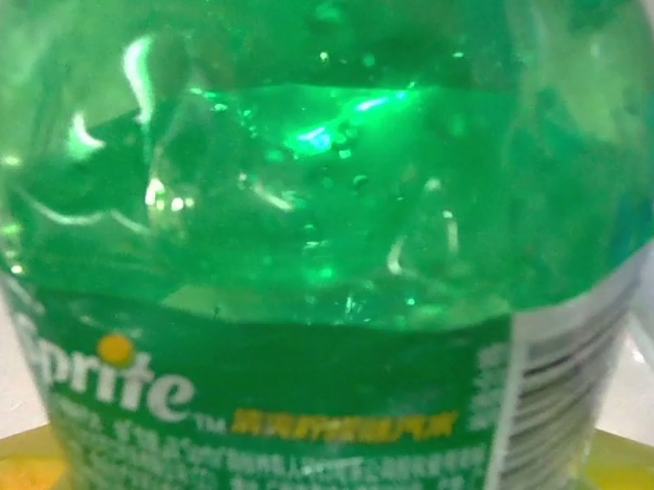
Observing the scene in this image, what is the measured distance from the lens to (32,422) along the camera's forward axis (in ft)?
0.400

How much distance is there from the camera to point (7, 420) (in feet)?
0.399

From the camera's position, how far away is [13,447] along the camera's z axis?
0.242 ft

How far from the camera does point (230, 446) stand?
0.111 ft

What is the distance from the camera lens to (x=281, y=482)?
0.112 feet

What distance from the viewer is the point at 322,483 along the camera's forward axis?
3.4 centimetres

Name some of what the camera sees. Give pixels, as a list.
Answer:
- green Sprite bottle (311, 180)
